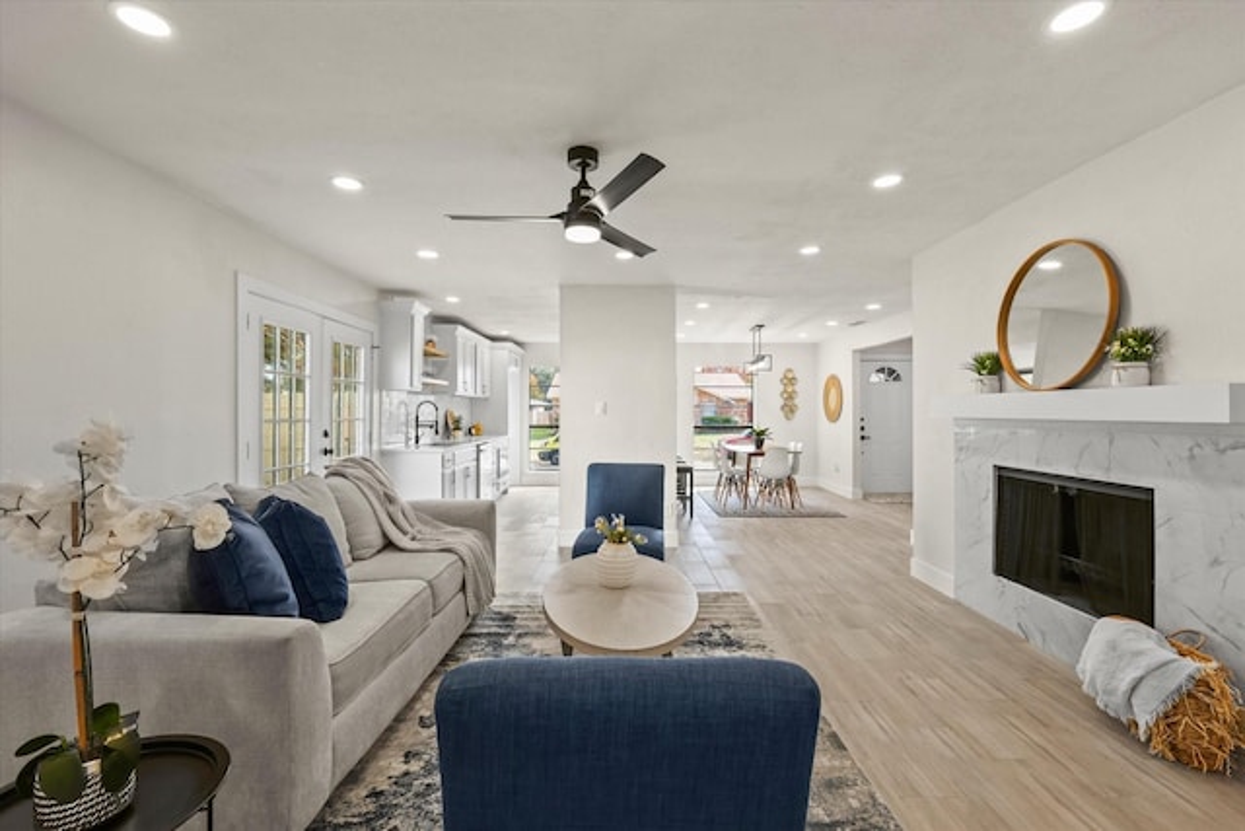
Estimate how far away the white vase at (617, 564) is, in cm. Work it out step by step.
Opposite edges: (617, 542), (617, 589)
Actual size ≈ 19.9 cm
Size in the image = 589 − 542 = 47 px
Focal length ≈ 590 px
Depth = focal length × actual size ÷ size in the image = 590 × 19.9 ÷ 47 = 249.8 cm
